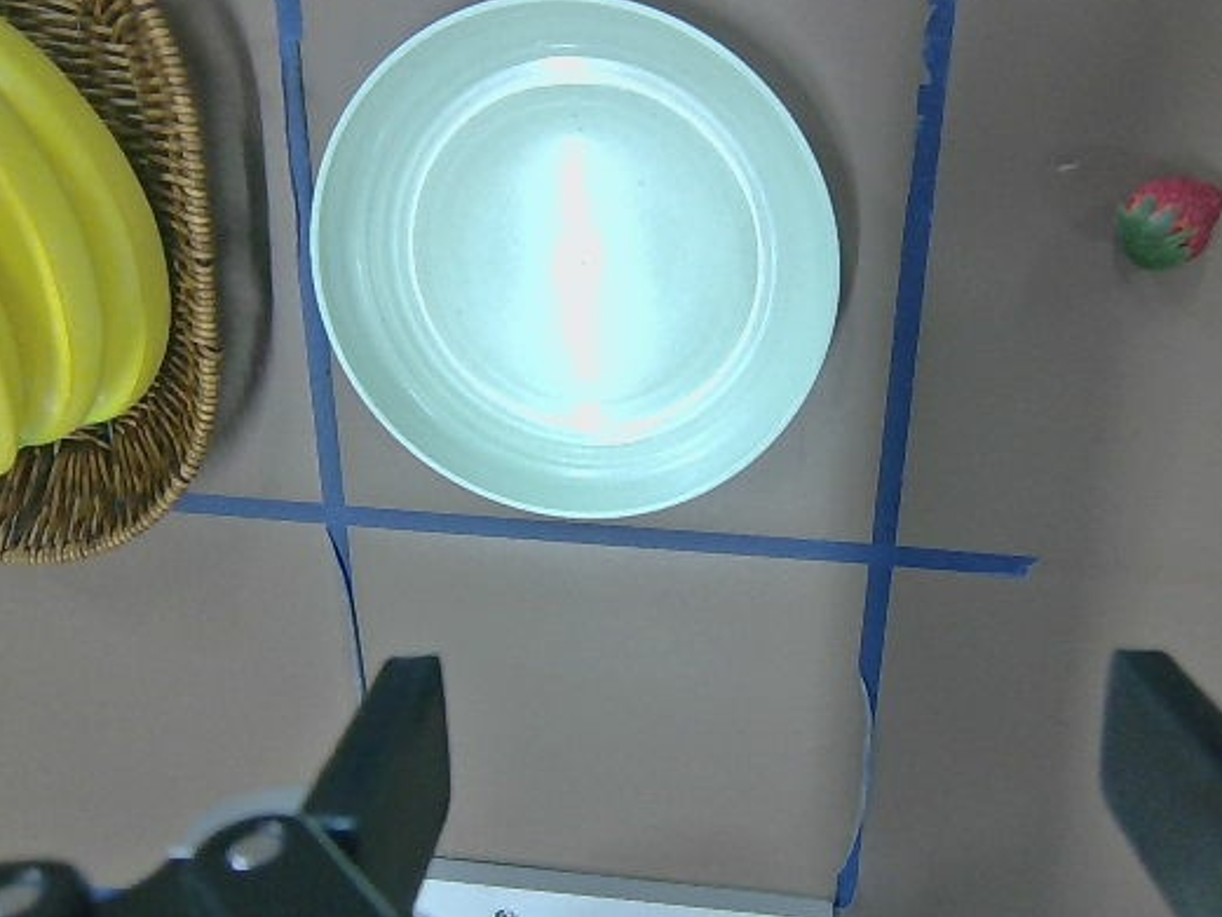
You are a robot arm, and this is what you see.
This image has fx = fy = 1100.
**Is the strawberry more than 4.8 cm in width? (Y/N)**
N

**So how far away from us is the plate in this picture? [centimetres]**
41.7

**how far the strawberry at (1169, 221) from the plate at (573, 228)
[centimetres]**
21.2

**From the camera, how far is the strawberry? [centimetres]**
37.1

